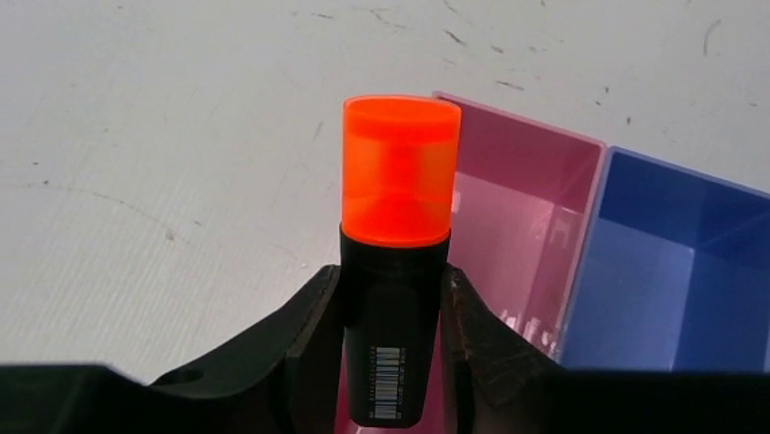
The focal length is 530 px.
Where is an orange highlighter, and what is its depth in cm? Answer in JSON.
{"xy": [400, 147], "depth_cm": 11.6}
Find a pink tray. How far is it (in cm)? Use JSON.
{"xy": [528, 174], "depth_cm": 25.5}
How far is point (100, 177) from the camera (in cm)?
28.4
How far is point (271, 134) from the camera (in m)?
0.292
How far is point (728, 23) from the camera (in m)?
0.316
